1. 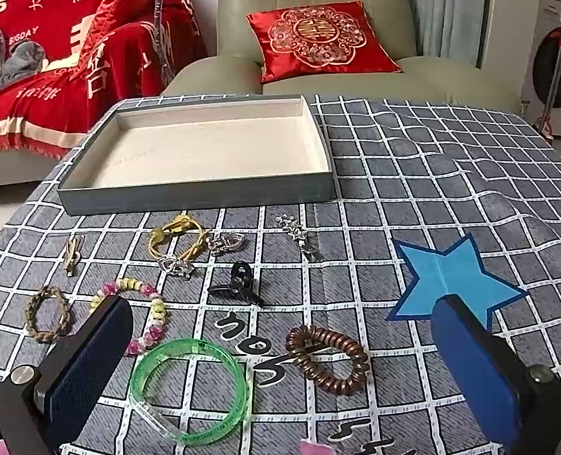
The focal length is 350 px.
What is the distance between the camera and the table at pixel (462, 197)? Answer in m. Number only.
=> 0.353
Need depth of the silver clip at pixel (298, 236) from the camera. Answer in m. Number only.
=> 0.315
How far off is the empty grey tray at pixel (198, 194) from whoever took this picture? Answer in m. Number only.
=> 0.333
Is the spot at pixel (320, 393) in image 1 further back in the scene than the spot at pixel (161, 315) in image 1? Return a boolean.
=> False
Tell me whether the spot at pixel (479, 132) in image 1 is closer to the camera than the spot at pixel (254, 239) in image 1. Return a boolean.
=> False
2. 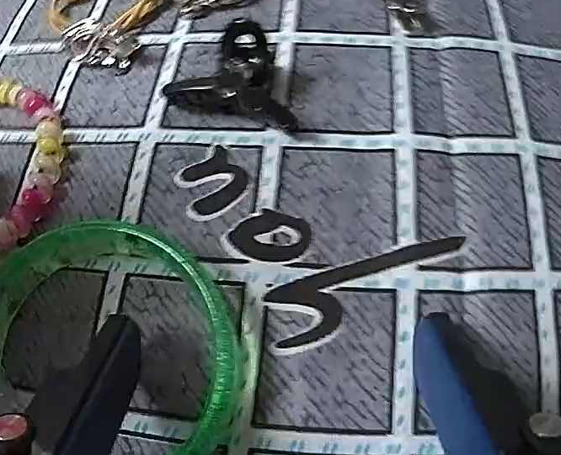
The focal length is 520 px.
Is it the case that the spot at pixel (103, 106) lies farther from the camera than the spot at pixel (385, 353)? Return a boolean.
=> True
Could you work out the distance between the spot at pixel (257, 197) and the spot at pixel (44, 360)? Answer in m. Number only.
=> 0.076
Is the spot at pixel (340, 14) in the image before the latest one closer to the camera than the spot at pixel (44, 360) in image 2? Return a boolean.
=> False
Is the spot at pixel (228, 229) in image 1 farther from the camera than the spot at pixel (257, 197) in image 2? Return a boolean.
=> True
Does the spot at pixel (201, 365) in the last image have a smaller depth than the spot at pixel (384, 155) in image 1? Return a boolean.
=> True
